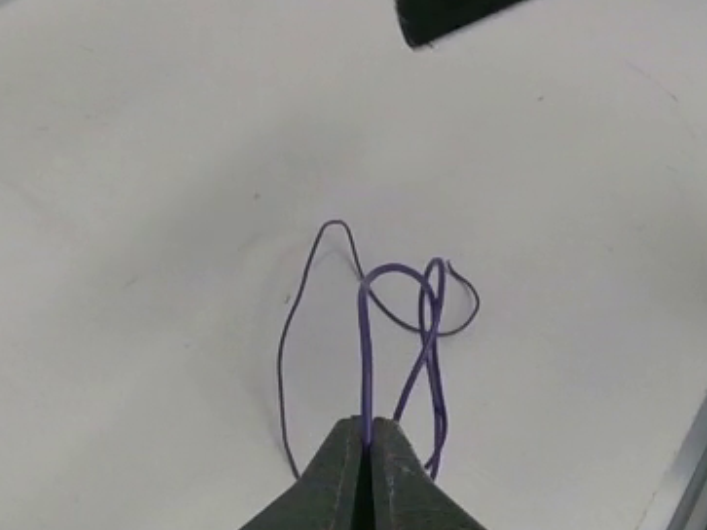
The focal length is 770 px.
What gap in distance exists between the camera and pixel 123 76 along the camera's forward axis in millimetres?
457

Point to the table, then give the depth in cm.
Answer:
(39,260), 37.7 cm

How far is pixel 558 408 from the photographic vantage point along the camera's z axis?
0.39 m

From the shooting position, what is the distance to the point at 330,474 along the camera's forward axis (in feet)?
0.36

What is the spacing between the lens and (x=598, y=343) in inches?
16.41

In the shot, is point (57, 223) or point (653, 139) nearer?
point (57, 223)

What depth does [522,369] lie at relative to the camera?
0.40 m

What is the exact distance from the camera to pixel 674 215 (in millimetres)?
487

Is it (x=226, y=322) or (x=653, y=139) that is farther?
(x=653, y=139)

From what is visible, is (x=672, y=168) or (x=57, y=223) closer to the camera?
(x=57, y=223)

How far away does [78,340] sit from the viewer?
1.172ft

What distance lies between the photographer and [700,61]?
58.7cm

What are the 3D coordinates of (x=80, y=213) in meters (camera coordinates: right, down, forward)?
(-0.139, -0.026, 0.398)

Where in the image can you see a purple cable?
[367, 357]

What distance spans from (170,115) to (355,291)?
5.91 inches

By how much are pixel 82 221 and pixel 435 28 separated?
0.26m

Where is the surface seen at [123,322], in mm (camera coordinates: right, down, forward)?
(-110, 28, 367)

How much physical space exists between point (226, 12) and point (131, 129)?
11.9 cm

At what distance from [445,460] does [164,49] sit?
0.30 metres
